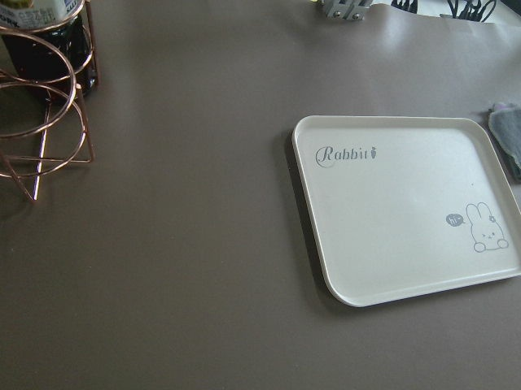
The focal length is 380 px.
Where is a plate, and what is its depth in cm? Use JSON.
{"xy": [415, 215], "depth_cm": 45.7}
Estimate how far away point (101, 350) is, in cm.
30.8
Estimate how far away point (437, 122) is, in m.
0.522
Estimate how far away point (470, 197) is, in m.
0.496
